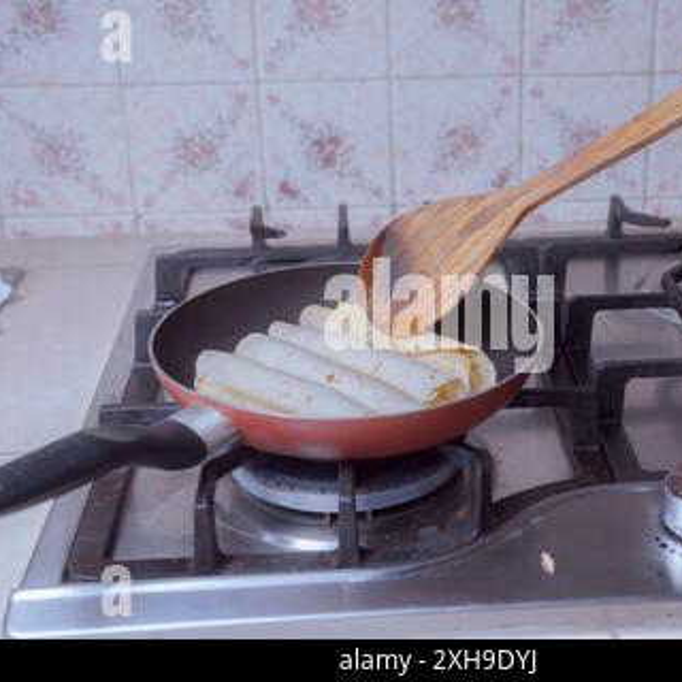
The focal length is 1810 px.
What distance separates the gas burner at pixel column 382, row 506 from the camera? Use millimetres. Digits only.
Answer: 1042
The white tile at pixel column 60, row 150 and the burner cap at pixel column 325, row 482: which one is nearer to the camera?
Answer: burner cap
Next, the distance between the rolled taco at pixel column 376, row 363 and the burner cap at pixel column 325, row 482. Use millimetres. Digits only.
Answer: 99
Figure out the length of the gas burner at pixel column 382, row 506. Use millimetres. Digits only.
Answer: 149
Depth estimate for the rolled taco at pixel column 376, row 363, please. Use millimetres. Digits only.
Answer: 1116
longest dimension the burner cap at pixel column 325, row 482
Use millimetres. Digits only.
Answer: 125
